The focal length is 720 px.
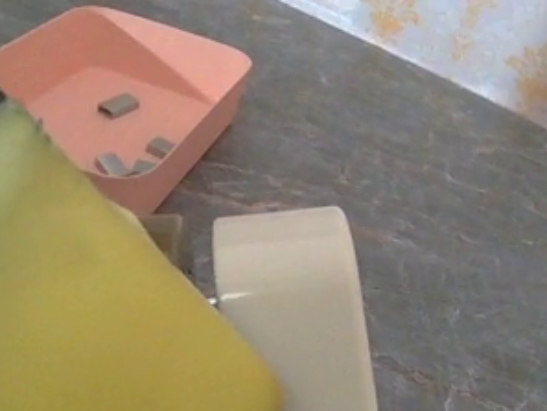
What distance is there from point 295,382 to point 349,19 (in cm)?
63.3

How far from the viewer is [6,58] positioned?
0.43 m

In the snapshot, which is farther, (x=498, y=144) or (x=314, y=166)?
(x=498, y=144)

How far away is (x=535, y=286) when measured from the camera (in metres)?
0.42

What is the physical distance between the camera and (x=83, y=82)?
0.50 metres

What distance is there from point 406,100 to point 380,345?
0.921 feet

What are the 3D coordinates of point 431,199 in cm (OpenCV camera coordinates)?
(10.3, -0.3, 47.0)

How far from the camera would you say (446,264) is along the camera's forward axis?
16.39 inches

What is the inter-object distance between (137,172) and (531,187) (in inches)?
10.83

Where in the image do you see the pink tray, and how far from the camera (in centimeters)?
(203, 118), 42.0 centimeters

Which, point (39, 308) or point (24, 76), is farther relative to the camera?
point (24, 76)

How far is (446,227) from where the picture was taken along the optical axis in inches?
17.59

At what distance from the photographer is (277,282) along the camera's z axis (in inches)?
3.05

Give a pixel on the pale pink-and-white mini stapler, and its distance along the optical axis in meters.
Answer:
(297, 358), 0.075 meters

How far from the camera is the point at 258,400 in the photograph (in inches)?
2.58

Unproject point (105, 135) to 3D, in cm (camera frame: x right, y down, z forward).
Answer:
(-10.5, -4.3, 45.4)

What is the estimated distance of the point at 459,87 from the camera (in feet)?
2.06

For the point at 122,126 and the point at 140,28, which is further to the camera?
the point at 140,28

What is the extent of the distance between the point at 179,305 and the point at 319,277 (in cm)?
2.2
